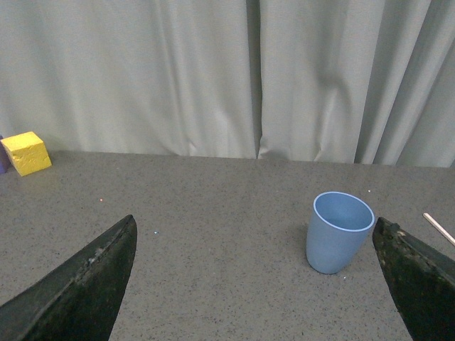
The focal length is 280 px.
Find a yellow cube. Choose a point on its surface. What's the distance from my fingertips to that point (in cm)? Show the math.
Where the fingertips would meet: pixel (256, 226), depth ≈ 10.2 cm
Yellow cube: pixel (26, 152), depth ≈ 55.6 cm
Forward = object depth - fingertip depth = 55.6 - 10.2 = 45.4 cm
Right of the fingertips ≈ -40.7 cm
Down from the fingertips ≈ -6.2 cm
Distance = √(forward² + right² + down²) = √(45.4² + (-40.7)² + (-6.2)²) = 61.3 cm
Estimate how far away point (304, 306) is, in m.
0.373
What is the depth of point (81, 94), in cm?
58.2
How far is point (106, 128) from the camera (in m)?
0.631
